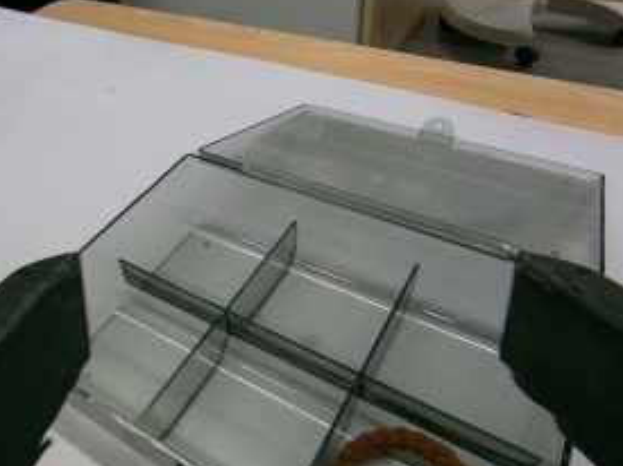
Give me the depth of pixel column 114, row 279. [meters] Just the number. 0.217
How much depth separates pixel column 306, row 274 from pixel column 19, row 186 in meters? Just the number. 0.052
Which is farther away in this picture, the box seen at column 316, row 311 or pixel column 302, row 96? pixel column 302, row 96
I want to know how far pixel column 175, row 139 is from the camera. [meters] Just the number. 0.326
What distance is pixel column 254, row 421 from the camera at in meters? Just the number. 0.188
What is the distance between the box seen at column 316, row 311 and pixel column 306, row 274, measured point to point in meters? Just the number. 0.022
